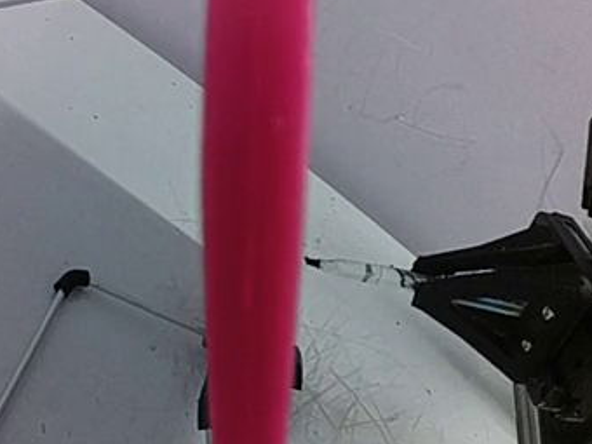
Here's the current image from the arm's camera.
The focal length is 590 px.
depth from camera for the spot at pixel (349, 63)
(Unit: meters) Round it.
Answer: approximately 0.68 meters
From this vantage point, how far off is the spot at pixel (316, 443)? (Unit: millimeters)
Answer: approximately 383 millimeters
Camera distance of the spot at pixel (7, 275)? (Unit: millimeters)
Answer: approximately 324 millimeters
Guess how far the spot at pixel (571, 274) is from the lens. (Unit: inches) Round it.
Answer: approximately 10 inches
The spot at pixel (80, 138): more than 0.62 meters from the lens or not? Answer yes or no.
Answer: no
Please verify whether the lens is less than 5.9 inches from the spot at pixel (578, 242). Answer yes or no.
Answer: no
